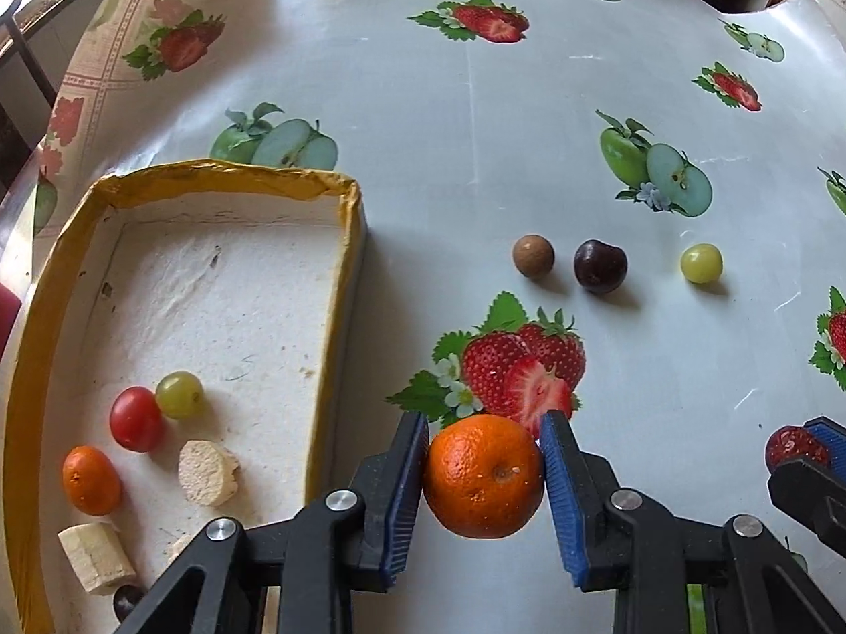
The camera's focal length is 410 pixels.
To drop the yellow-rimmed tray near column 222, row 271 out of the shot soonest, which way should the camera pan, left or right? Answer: right
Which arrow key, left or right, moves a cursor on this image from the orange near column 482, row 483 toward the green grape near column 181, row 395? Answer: left
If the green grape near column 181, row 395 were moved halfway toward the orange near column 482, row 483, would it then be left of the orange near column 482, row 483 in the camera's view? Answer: yes
